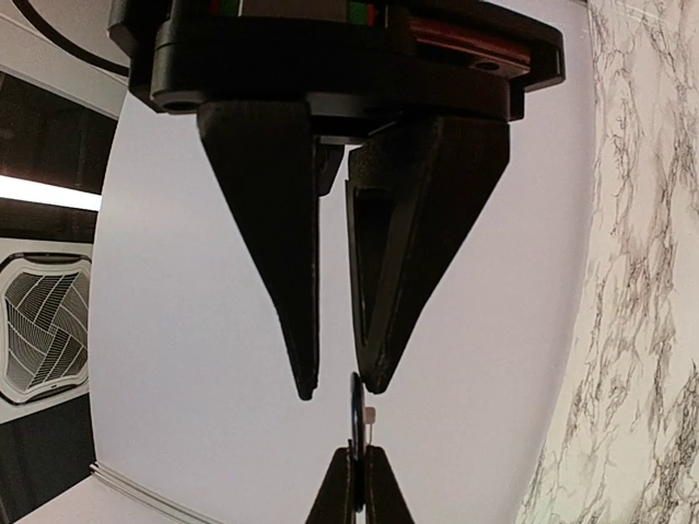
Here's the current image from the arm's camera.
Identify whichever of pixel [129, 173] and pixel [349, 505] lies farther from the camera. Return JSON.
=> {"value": "pixel [129, 173]"}
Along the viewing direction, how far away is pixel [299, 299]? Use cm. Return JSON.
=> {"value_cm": 7.7}
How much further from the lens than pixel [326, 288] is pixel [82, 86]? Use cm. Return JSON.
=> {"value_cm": 88.2}
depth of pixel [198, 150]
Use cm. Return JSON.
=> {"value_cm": 64.1}
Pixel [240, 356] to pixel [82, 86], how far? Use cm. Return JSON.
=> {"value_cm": 187.5}
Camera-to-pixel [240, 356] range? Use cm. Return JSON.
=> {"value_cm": 62.6}
